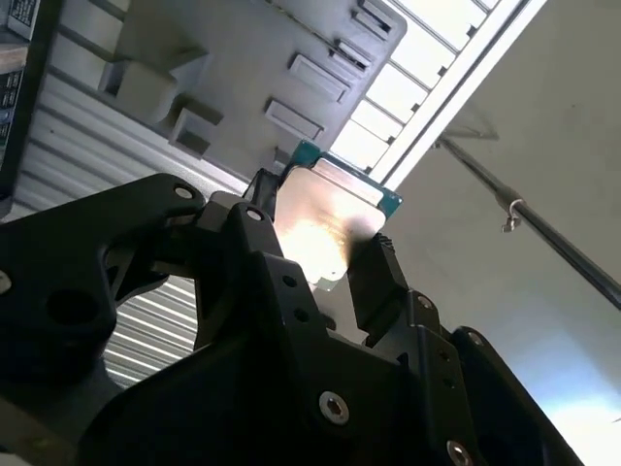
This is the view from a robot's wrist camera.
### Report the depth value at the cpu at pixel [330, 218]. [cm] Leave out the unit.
14.4

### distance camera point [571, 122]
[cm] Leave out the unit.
123.5

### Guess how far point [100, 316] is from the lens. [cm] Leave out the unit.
6.3

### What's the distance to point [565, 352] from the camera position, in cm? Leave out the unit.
182.2

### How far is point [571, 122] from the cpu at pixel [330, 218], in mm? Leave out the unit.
1424

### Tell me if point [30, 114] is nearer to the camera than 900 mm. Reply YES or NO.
YES

